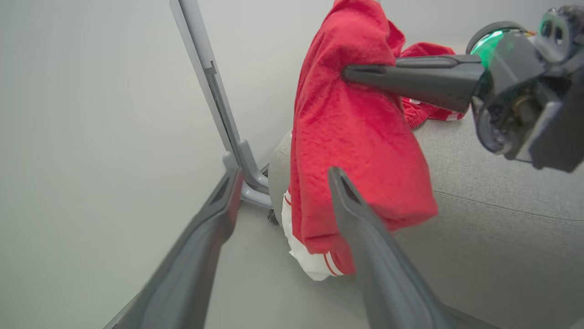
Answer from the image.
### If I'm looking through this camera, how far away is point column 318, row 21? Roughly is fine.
100 centimetres from the camera.

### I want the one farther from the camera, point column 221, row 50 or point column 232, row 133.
Point column 232, row 133.

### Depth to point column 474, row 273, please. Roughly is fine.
30 centimetres, roughly.

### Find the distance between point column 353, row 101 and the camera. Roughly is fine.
16 centimetres.

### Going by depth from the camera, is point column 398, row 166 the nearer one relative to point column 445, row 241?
yes

